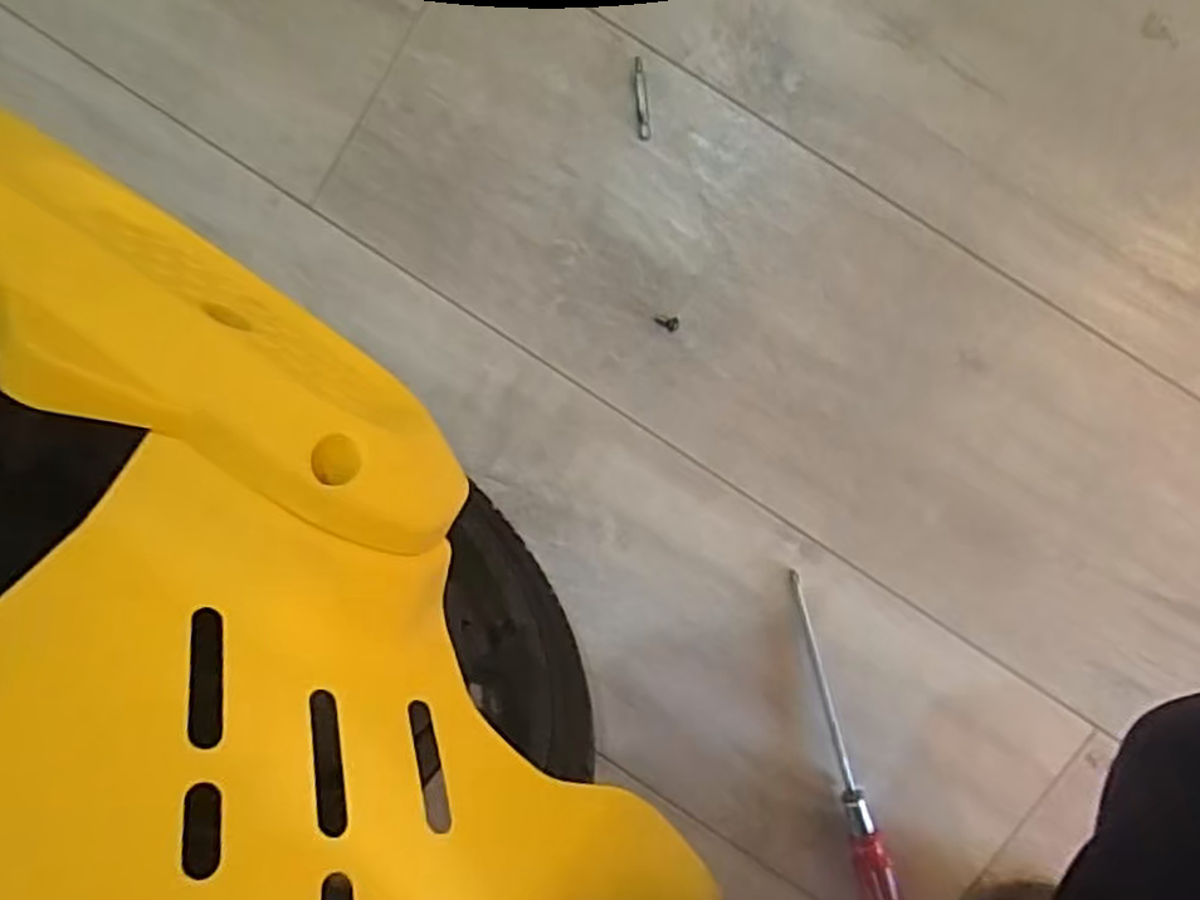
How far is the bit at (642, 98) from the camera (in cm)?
49.8
